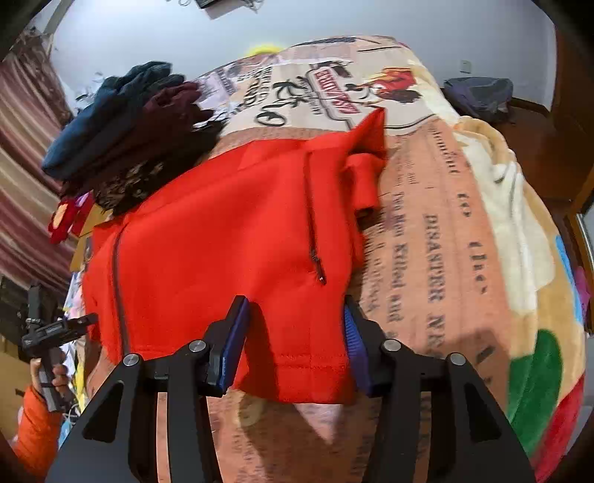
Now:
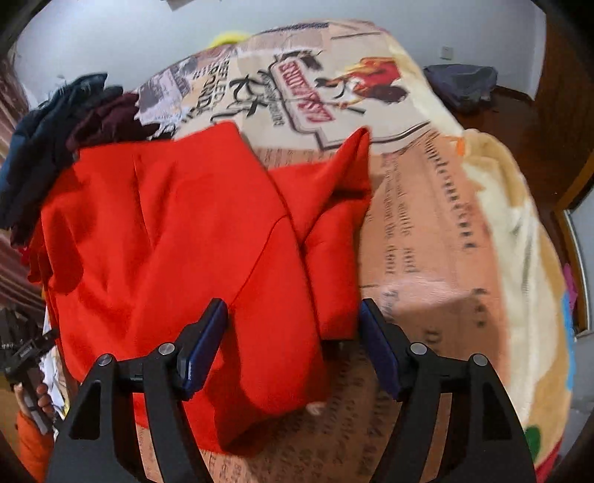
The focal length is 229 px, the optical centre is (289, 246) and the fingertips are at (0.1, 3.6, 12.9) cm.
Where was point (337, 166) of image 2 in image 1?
[358, 133]
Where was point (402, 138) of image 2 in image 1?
[413, 125]
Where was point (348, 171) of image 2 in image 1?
[367, 136]
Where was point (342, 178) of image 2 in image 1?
[362, 140]
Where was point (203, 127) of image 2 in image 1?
[252, 116]
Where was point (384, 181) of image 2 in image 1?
[397, 152]
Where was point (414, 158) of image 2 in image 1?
[421, 138]
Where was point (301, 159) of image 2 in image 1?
[332, 132]
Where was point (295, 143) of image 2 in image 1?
[330, 126]
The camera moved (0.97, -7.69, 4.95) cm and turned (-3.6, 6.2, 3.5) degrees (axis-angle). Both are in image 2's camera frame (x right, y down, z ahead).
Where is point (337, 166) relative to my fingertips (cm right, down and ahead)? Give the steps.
Same point in image 1: (358, 133)
Lens distortion: too large to triangulate
Estimated depth ≈ 14.5 cm
Right of the camera ≈ 3.2 cm
Down from the camera ≈ -5.4 cm
From the fingertips = (right, down, depth) - fingertips = (3.2, -5.4, 14.5) - (0.1, 3.6, 12.9) = (3.1, -9.0, 1.6) cm
Between the fingers? no
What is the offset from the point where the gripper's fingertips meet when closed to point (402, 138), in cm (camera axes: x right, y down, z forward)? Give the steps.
Same point in image 1: (413, 125)
Lens distortion: too large to triangulate
Estimated depth ≈ 21.7 cm
Right of the camera ≈ 12.9 cm
Down from the camera ≈ -12.4 cm
From the fingertips = (right, down, depth) - fingertips = (12.9, -12.4, 21.7) - (0.1, 3.6, 12.9) = (12.8, -16.0, 8.8) cm
Between the fingers? no
